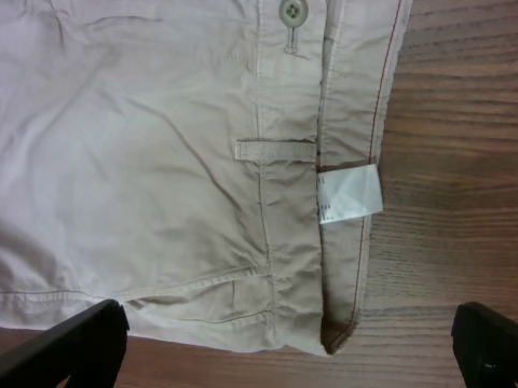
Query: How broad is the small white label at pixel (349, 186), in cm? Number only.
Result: 4.2
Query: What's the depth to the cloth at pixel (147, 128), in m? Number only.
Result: 0.264
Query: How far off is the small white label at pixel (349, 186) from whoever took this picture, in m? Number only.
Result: 0.243
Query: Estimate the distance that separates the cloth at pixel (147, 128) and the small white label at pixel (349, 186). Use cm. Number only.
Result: 15.7
